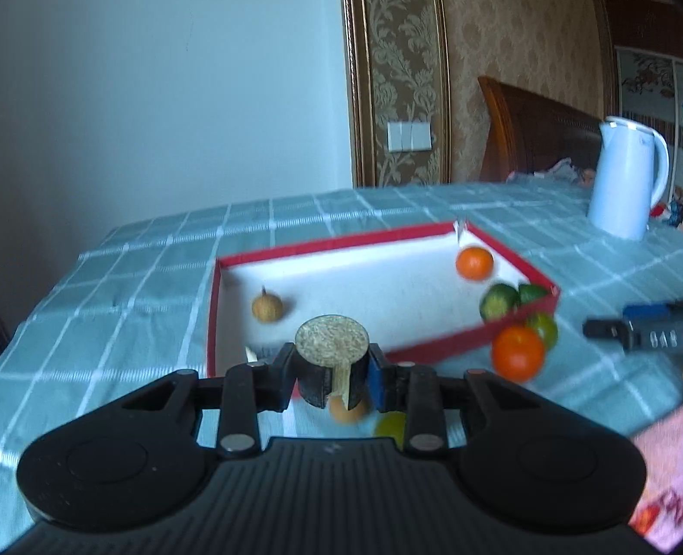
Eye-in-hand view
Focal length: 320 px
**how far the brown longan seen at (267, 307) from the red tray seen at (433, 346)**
My estimate is 14.5 centimetres.

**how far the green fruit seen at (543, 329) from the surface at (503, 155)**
My estimate is 110.4 centimetres.

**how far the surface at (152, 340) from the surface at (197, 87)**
My estimate is 71.0 centimetres.

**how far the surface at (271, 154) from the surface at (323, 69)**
My estimate is 30.2 centimetres.

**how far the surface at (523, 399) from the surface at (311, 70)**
My estimate is 95.8 centimetres.

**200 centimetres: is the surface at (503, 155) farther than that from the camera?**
no

